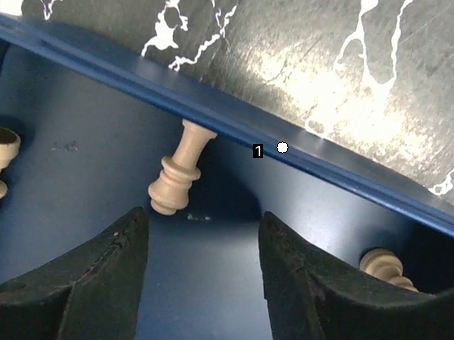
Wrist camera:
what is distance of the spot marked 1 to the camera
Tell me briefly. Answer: The spot marked 1 sits about 8.9 centimeters away.
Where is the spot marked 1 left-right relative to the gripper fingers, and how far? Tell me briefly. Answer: My estimate is 2.0 centimeters right.
